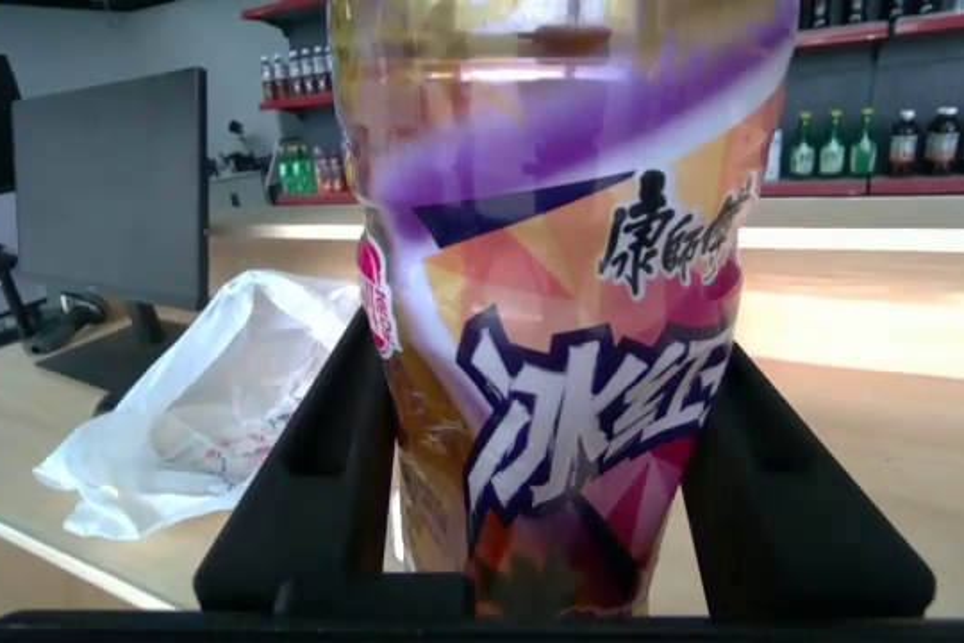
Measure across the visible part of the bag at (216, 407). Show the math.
True span ≈ 32.9 cm
Opposite edges: (84, 535), (344, 284)
Span in the image = sqrt((344 - 84)^2 + (535 - 284)^2) = 361 px
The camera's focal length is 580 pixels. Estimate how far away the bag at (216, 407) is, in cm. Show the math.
Distance from the camera = focal length * true span / span in the image = 580 * 32.9 / 361 = 52.9 cm
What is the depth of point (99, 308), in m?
0.990
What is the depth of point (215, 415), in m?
0.610
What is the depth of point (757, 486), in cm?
7.8
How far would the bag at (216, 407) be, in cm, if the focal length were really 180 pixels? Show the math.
Distance from the camera = focal length * true span / span in the image = 180 * 32.9 / 361 = 16.4 cm
